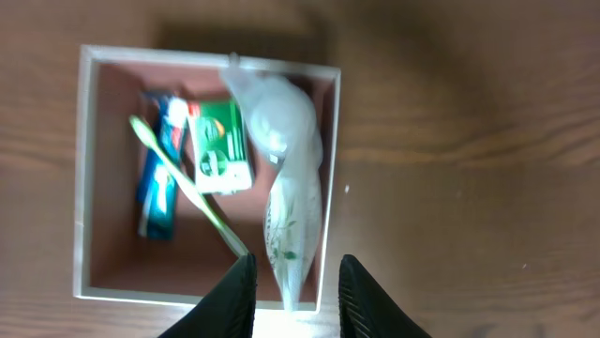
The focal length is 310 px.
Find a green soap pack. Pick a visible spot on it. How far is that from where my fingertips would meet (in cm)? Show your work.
Where the fingertips would meet: pixel (296, 279), depth ≈ 9.5 cm
Green soap pack: pixel (217, 128), depth ≈ 29.0 cm
Ahead = object depth - fingertip depth = 29.0 - 9.5 = 19.5 cm
Right of the fingertips ≈ -7.5 cm
Down from the fingertips ≈ -7.2 cm
Total distance = √(ahead² + right² + down²) = √(19.5² + (-7.5)² + (-7.2)²) = 22.1 cm
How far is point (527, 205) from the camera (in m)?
0.336
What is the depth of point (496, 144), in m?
0.330
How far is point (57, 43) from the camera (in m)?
0.310
